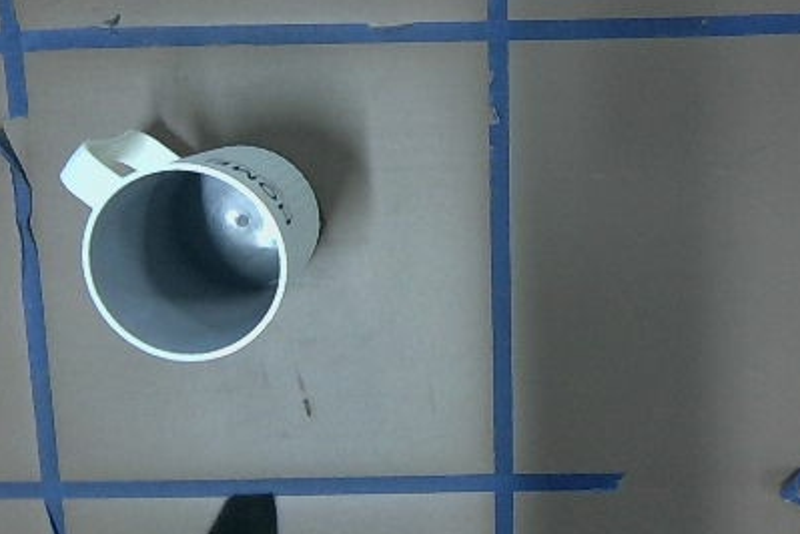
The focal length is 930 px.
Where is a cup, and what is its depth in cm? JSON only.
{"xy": [193, 245], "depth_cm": 47.0}
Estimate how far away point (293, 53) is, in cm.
46.0
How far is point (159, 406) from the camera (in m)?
0.489
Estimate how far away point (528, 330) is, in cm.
48.2
